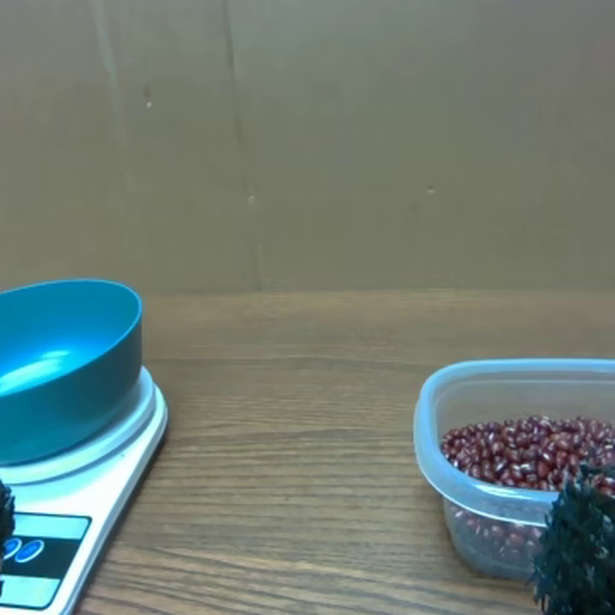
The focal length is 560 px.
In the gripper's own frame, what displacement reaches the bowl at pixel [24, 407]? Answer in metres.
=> 0.147 left, 0.110 down and 0.185 forward
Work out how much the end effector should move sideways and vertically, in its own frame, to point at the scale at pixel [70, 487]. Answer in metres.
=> 0.134 left and 0.175 down
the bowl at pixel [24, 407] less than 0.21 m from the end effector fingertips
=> nope
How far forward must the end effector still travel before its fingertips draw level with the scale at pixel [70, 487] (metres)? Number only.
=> 0.193
